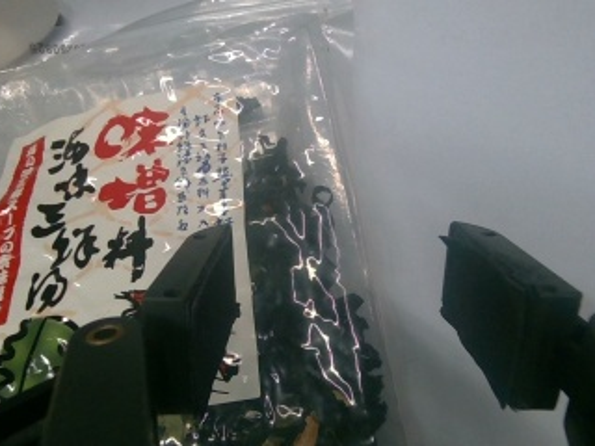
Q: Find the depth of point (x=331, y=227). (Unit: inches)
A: Point (x=331, y=227) sits about 5.1 in away.
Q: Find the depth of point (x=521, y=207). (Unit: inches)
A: Point (x=521, y=207) sits about 5.6 in away.
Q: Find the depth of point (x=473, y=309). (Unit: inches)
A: Point (x=473, y=309) sits about 3.3 in away.
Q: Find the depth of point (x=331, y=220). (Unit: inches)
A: Point (x=331, y=220) sits about 5.2 in away.
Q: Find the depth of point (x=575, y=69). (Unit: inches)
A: Point (x=575, y=69) sits about 6.3 in away.
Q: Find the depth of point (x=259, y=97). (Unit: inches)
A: Point (x=259, y=97) sits about 6.3 in away.
